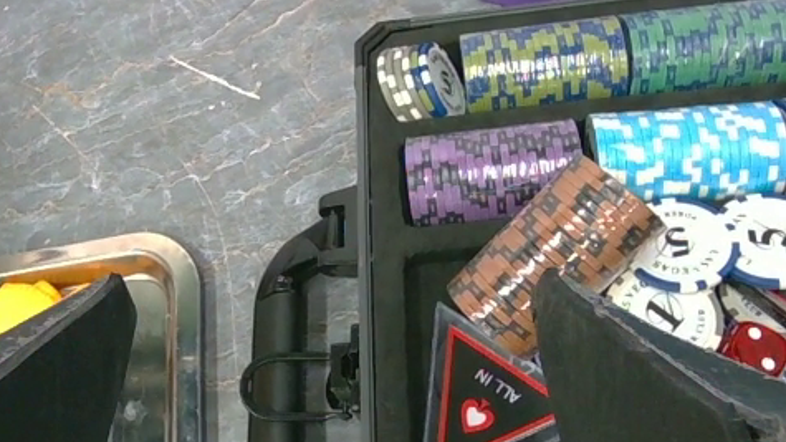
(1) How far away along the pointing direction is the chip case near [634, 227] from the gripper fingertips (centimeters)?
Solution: Close to 6.2 cm.
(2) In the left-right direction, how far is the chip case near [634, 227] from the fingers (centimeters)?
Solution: Approximately 9.8 cm to the right.
